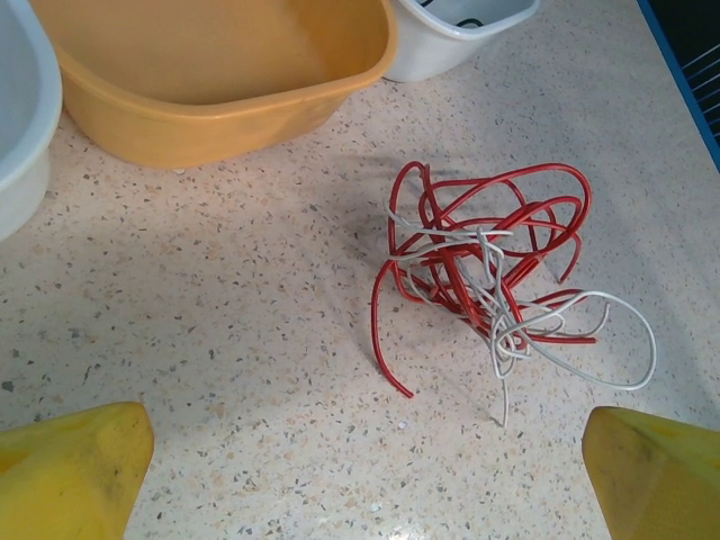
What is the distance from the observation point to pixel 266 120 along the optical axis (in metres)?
0.186

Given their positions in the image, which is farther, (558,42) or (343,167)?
(558,42)

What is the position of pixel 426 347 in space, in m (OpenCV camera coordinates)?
(0.039, 0.045, 0.253)

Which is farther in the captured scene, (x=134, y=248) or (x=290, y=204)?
(x=290, y=204)

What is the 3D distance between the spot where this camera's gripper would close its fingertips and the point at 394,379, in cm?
14.2

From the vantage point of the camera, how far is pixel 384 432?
224 mm

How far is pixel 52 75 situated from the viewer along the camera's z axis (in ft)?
0.439

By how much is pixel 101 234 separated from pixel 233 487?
12.3 cm

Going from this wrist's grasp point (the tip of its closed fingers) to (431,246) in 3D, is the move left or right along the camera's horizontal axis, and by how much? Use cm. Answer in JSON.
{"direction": "right", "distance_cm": 3.3}

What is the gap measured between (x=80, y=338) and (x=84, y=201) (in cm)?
6.0

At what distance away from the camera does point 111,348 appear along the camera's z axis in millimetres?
178

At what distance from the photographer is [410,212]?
28.0 cm

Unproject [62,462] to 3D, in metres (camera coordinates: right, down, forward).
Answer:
(-0.048, 0.031, 0.069)

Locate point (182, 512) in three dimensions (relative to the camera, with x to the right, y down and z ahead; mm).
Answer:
(-70, 97, 172)

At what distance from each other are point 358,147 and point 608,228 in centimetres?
24.9

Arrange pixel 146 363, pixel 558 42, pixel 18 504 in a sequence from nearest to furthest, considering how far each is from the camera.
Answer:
pixel 18 504
pixel 146 363
pixel 558 42

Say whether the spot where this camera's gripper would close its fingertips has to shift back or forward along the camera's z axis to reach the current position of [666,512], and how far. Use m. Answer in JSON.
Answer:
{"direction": "back", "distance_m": 0.023}

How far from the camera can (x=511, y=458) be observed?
25.6 cm

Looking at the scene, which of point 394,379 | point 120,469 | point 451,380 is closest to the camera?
point 120,469

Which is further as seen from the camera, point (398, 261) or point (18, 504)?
point (398, 261)

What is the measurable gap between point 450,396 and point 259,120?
177mm

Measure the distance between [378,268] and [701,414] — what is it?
0.319 m

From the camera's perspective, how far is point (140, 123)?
0.158 meters

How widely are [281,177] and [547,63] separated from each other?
32.9 centimetres

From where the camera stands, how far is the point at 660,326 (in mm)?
376

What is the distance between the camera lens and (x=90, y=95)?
14.7 cm

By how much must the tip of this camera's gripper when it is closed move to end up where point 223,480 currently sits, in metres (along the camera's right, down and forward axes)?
(-0.059, 0.054, 0.089)
